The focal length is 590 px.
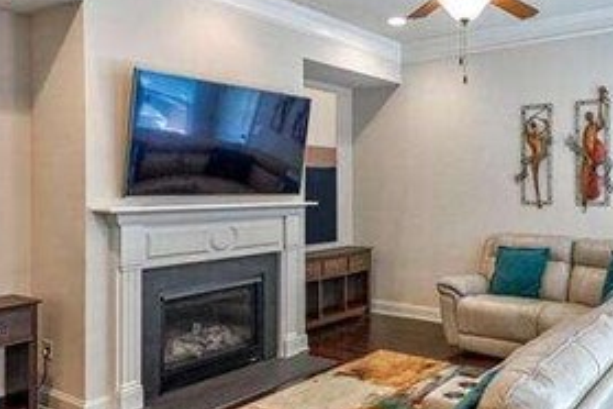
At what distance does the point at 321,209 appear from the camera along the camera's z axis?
6.49 meters

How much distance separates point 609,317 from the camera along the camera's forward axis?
6.20ft

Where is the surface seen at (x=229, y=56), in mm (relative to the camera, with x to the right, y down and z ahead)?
(-527, -1129, 4699)

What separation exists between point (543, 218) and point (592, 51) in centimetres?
157

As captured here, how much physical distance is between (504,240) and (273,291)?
2.09 m

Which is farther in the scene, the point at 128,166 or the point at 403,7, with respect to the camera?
the point at 403,7

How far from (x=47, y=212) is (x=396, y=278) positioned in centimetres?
344

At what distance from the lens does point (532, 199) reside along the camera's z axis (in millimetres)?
5249

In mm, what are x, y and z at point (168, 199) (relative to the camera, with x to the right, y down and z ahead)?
(-890, -46, 4401)

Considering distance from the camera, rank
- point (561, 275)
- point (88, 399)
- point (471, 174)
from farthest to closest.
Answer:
point (471, 174) > point (561, 275) > point (88, 399)

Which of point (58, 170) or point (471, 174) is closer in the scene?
point (58, 170)

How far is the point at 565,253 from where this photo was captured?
15.9 feet

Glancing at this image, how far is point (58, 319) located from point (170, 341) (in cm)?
70

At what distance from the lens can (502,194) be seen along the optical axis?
5.49m

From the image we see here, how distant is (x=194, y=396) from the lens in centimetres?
424

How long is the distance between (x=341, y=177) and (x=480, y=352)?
105 inches

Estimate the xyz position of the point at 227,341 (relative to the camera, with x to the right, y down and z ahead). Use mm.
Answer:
(-540, 1041, 4809)

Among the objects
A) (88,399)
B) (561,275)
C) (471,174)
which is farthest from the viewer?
(471,174)

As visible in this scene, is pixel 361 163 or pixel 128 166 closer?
pixel 128 166

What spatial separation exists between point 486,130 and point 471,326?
1965 mm

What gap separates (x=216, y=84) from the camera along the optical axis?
4383 mm

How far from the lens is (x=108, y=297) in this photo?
160 inches

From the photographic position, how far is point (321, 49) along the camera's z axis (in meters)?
5.40
